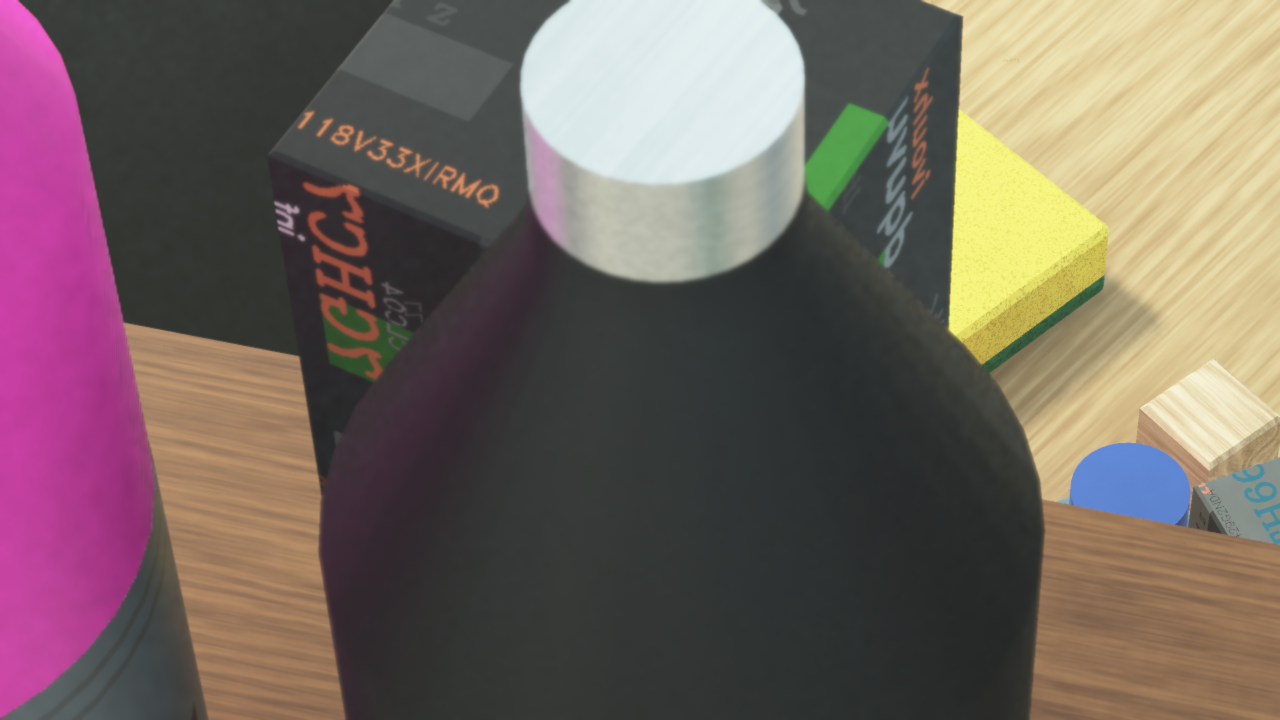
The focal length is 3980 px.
How far off is the point at x=1072, y=261 from whoever took this picture?
=> The photo places the point at x=1072, y=261 at a depth of 119.3 cm.
Which one's further back, the cube at x=1210, y=425 or the point at x=1182, y=489?
=> Seen from the camera, of the cube at x=1210, y=425 and the point at x=1182, y=489 the further one is the cube at x=1210, y=425.
Can you tell how far the point at x=700, y=604 is from the camera?
=> The depth of the point at x=700, y=604 is 44.3 cm.
Give me the depth of the point at x=1033, y=279.
=> The distance from the camera to the point at x=1033, y=279 comes out to 118.6 cm.
How far away from the viewer does the point at x=615, y=46 sit?
=> The point at x=615, y=46 lies at roughly 42.4 cm from the camera.
